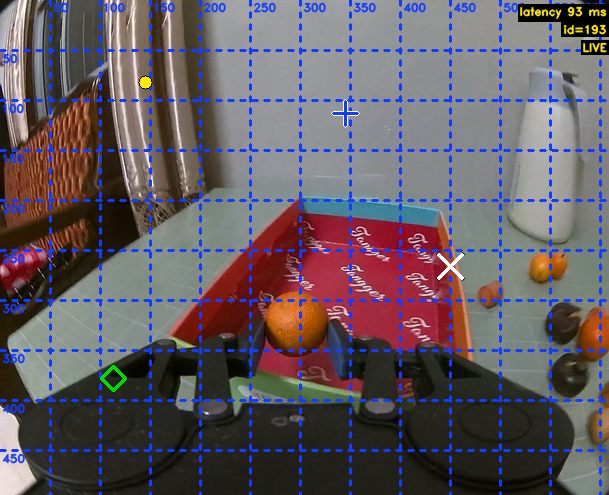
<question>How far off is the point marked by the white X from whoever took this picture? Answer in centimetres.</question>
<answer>20.5 cm</answer>
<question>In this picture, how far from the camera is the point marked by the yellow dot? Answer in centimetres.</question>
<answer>44.1 cm</answer>
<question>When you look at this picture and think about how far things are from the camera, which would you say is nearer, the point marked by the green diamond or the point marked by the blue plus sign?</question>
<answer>The point marked by the green diamond</answer>
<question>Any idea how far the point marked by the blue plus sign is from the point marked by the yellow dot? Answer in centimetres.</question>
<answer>41.6 cm</answer>
